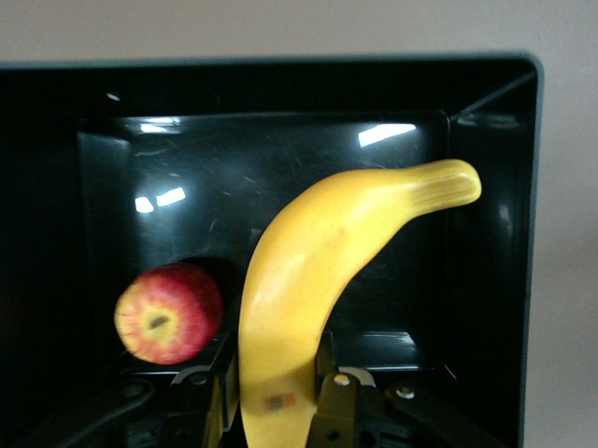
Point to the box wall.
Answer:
(486,140)

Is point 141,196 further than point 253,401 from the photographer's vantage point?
Yes

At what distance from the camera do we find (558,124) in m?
0.286

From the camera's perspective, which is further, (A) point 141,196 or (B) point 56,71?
(A) point 141,196

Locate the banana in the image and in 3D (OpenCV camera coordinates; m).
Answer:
(318, 271), at (0.006, 0.015, 0.128)

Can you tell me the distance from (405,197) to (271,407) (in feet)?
0.299

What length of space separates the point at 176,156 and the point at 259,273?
196 millimetres

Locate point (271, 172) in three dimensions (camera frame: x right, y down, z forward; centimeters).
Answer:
(-2.5, -4.5, 29.2)

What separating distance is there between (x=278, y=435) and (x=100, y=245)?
23.7 centimetres

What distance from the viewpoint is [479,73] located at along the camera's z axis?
0.203 metres

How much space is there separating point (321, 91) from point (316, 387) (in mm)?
180

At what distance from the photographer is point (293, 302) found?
0.421 feet

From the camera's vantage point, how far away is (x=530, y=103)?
19.5cm

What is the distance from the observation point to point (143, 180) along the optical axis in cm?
29.3

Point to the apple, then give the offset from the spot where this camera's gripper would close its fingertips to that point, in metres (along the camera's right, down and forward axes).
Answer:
[169,314], offset (-0.078, -0.005, 0.075)

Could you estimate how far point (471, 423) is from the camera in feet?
0.316

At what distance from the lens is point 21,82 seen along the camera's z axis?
20.4 centimetres

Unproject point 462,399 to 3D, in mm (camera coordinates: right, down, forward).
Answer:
(123, 131, 275)

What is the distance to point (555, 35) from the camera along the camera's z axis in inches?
10.93

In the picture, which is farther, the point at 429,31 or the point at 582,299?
the point at 582,299
